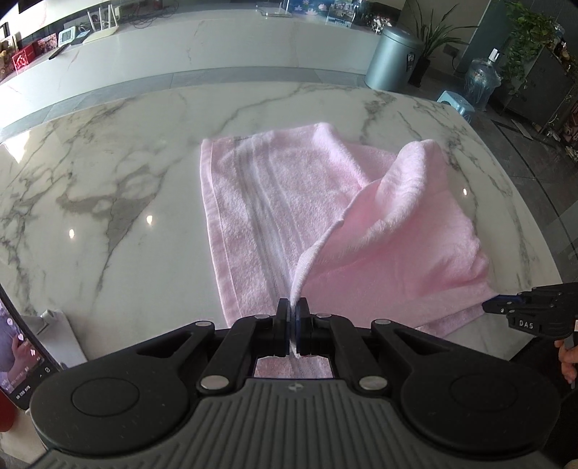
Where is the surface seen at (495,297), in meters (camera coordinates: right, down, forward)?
(0.266, 0.076, 0.277)

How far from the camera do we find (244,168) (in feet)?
1.112

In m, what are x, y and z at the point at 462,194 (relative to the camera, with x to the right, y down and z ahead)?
(0.296, -0.080, 0.402)

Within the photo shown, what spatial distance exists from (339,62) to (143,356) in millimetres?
1719

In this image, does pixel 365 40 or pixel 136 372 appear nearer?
pixel 136 372

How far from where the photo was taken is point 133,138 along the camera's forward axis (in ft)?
1.107

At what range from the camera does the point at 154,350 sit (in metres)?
0.074

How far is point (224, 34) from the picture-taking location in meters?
1.054

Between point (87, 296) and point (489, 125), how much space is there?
2.493m

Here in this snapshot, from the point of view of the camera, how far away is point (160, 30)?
2.986 ft

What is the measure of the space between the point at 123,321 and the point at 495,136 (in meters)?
2.350

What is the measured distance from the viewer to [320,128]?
395mm

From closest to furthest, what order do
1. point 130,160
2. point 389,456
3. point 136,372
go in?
1. point 389,456
2. point 136,372
3. point 130,160

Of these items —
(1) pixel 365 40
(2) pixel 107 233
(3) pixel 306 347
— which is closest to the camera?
(3) pixel 306 347

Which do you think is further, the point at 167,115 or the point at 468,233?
the point at 167,115

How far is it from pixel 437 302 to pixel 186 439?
302mm

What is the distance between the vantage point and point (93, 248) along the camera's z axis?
0.247m

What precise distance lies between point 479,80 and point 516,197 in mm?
1905

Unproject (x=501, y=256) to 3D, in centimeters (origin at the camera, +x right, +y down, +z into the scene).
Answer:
(34.5, 2.7, 35.1)

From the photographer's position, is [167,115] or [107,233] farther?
[167,115]

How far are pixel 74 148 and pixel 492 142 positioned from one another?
2203 mm

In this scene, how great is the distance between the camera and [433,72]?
173.6 cm

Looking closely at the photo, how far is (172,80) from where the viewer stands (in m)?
1.120
